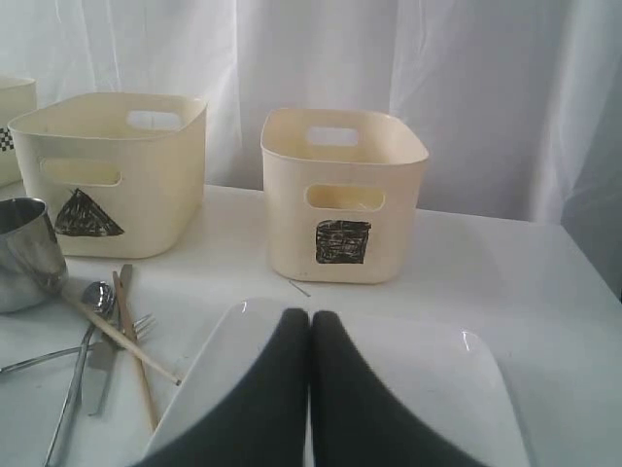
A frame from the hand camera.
**Question:** What is the distance between the point at (590, 388) and the square plate at (457, 390), measured point to point (millimetres)? Answer in a sentence.
**Answer:** The square plate at (457, 390) lies at a distance from the point at (590, 388) of about 118 millimeters.

**Question:** Which sits in front relative to the camera, the square plate at (457, 390) or the point at (308, 119)? Answer in a sentence.
**Answer:** Looking at the square plate at (457, 390) and the point at (308, 119), what sits nearer the lens is the square plate at (457, 390).

**Question:** The point at (334, 284) is how far from the point at (415, 334) (millimetres)? Answer in a sentence.
**Answer:** As the crow flies, the point at (415, 334) to the point at (334, 284) is 112 millimeters.

**Question:** How far into the scene is the point at (334, 284), counting from the camera (millimetres)? Answer in a sentence.
**Answer:** The point at (334, 284) has a depth from the camera of 537 millimeters.

**Question:** please estimate depth for the point at (529, 380)
I need it in millimetres. Answer in a sentence.
**Answer:** Relative to the camera, the point at (529, 380) sits at a depth of 416 millimeters.

**Question:** I need to know which of the point at (25, 82) and the point at (415, 334) is farther from the camera. Answer in a sentence.
**Answer:** Between the point at (25, 82) and the point at (415, 334), the one lying at greater depth is the point at (25, 82).

**Question:** What is the direct line distance between the point at (25, 82) and the point at (308, 119) (millimetres)? Answer in a sentence.
**Answer:** The Euclidean distance from the point at (25, 82) to the point at (308, 119) measures 428 millimeters.

